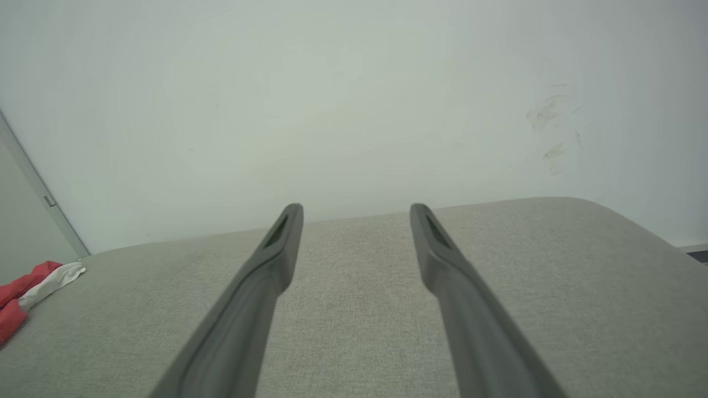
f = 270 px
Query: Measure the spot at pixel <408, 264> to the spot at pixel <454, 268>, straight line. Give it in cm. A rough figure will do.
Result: 28 cm
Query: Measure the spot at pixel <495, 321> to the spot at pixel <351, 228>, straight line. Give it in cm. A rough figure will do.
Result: 42 cm
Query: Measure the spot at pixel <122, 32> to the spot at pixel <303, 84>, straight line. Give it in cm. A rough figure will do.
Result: 43 cm
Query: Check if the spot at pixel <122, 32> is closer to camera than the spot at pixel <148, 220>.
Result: yes
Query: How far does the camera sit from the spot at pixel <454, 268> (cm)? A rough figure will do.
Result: 8 cm
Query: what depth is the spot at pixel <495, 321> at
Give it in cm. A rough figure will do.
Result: 6 cm
